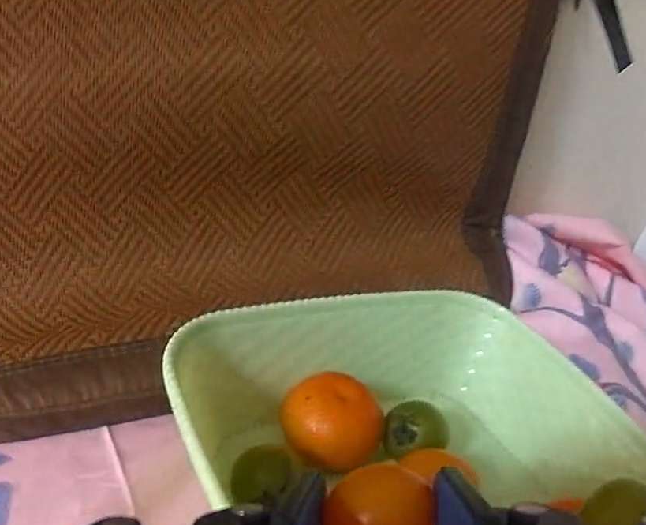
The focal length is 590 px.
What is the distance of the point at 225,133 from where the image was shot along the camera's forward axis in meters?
0.27

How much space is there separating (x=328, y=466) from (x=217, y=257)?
0.436 feet

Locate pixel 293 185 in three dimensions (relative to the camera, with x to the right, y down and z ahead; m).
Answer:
(-0.016, -0.040, 0.305)

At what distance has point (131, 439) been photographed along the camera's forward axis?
21.9 cm

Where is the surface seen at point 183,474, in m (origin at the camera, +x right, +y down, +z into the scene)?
(-0.054, 0.078, 0.207)

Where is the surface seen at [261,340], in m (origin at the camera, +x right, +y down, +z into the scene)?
(-0.024, 0.030, 0.229)

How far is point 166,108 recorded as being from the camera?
10.00 inches

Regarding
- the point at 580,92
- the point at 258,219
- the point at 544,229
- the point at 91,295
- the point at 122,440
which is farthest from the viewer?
the point at 544,229

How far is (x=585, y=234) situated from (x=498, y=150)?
0.13 metres

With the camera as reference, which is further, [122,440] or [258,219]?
[258,219]

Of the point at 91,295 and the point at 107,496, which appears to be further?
the point at 91,295

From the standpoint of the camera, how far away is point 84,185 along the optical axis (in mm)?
258

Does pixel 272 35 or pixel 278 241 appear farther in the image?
pixel 278 241

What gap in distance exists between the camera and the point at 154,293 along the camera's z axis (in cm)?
28.6

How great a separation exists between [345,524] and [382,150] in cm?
22.6

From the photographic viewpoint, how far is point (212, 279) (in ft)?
0.99

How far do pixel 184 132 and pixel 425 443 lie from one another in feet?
0.57

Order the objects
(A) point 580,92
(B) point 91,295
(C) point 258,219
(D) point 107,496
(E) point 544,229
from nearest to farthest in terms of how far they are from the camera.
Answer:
(D) point 107,496 < (B) point 91,295 < (C) point 258,219 < (A) point 580,92 < (E) point 544,229

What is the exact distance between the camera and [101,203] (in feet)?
0.87

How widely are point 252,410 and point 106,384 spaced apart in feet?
0.21

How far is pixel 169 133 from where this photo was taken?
26.1 cm

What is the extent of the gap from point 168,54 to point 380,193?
0.483ft

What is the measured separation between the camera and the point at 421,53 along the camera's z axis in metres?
0.29
